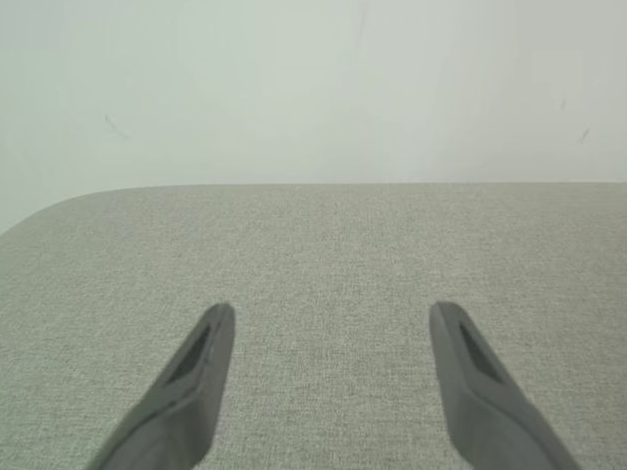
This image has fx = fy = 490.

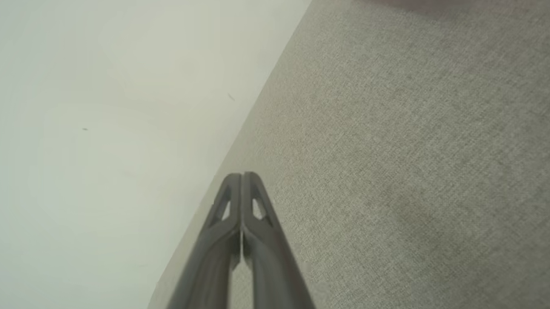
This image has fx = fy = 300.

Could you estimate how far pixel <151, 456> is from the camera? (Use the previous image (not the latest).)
6.9 centimetres
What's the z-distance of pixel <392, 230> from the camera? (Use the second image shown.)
18.0 centimetres
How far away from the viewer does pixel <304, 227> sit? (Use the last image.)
24.9 centimetres
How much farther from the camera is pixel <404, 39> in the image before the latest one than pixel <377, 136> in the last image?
37.3 centimetres
